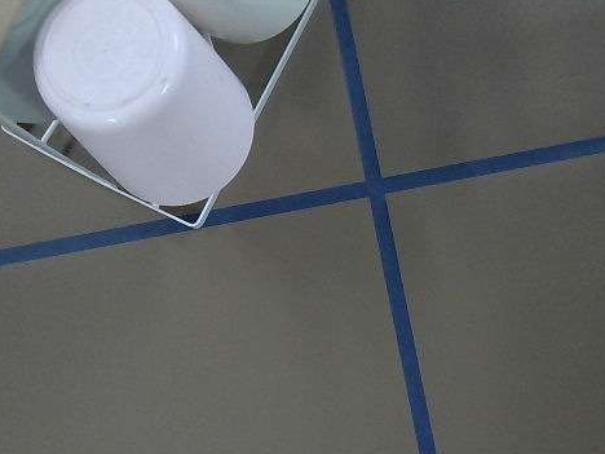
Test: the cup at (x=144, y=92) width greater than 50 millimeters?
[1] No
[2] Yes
[2] Yes

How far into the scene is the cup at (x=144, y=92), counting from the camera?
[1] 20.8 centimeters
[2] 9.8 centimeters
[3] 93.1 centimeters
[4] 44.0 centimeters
[1] 20.8 centimeters

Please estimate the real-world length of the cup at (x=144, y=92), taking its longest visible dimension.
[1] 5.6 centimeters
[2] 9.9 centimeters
[2] 9.9 centimeters

